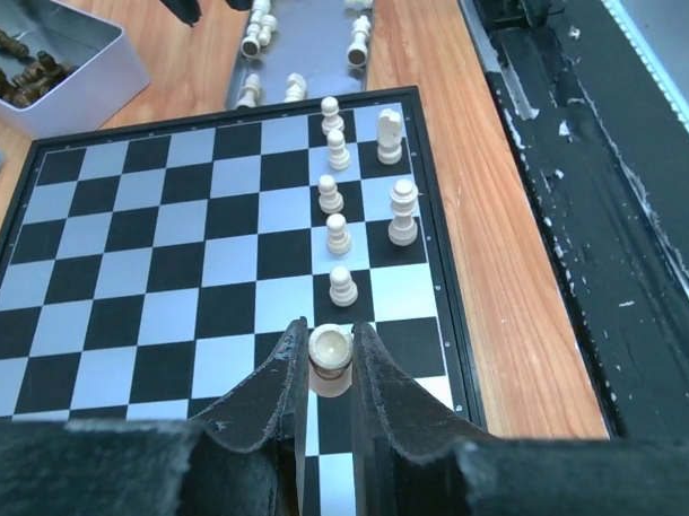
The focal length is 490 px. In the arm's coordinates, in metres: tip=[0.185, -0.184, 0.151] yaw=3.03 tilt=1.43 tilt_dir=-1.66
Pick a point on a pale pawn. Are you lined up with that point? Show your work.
Pale pawn: at (334, 138)
Spot straight below the gripper: (377, 437)
Offset right in the image: about -0.016 m
Offset up in the image: about 0.181 m
Image right, in the arm's axes = (cos(yaw), sin(yaw)) = (cos(3.03), sin(3.03)) = (-0.994, 0.111)
Image up, in the arm's axes = (-sin(yaw), cos(yaw)) = (-0.111, -0.994)
Move = offset right * image right + offset up * image up = -0.016 * (-0.994, 0.111) + 0.181 * (-0.111, -0.994) = (-0.004, -0.182) m
Goal = tip + move = (0.185, -0.184) + (-0.004, -0.182) = (0.181, -0.366) m
Length of the move = sqrt((-0.004)^2 + (-0.182)^2) = 0.182 m
Lined up (within 0.02 m)? 0.182 >= 0.02, so no
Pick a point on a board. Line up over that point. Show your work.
Board: at (162, 262)
Spot straight below the gripper: (377, 437)
Offset right in the image: about -0.135 m
Offset up in the image: about 0.110 m
Image right, in the arm's axes = (cos(yaw), sin(yaw)) = (cos(3.03), sin(3.03)) = (-0.994, 0.111)
Image up, in the arm's axes = (-sin(yaw), cos(yaw)) = (-0.111, -0.994)
Move = offset right * image right + offset up * image up = -0.135 * (-0.994, 0.111) + 0.110 * (-0.111, -0.994) = (0.122, -0.124) m
Goal = tip + move = (0.185, -0.184) + (0.122, -0.124) = (0.307, -0.308) m
Length of the move = sqrt(0.122^2 + (-0.124)^2) = 0.174 m
Lined up already (within 0.02 m)? 0.174 >= 0.02, so no
